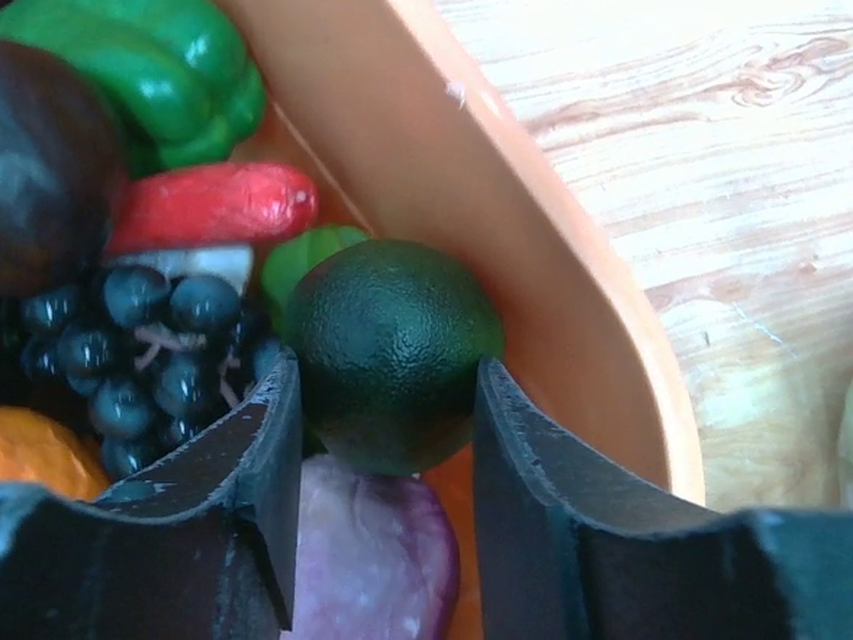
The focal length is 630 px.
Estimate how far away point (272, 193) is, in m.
0.18
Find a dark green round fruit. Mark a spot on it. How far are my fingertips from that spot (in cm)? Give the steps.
Where the fingertips would meet: pixel (394, 371), depth ≈ 14.9 cm
Dark green round fruit: pixel (390, 312), depth ≈ 13.7 cm
Ahead = object depth - fingertip depth = 13.7 - 14.9 = -1.2 cm
Right of the fingertips ≈ -0.1 cm
Down from the fingertips ≈ -1.4 cm
Straight-line distance = sqrt(ahead^2 + right^2 + down^2) = sqrt((-1.2)^2 + (-0.1)^2 + (-1.4)^2) = 1.8 cm
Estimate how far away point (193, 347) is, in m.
0.17
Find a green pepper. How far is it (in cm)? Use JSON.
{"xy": [154, 47], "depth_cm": 18.2}
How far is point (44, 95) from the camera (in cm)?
14.8
